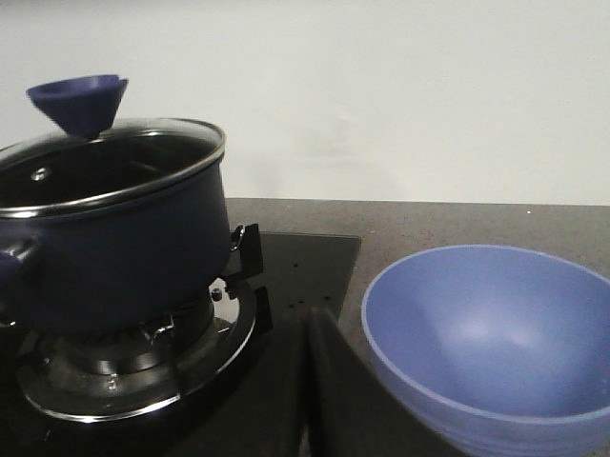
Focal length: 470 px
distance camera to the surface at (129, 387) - 31.5 cm.
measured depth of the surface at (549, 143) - 52.0 cm.
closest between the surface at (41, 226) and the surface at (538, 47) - The surface at (41, 226).
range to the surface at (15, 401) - 32.1 cm.
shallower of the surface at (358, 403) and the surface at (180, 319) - The surface at (358, 403).
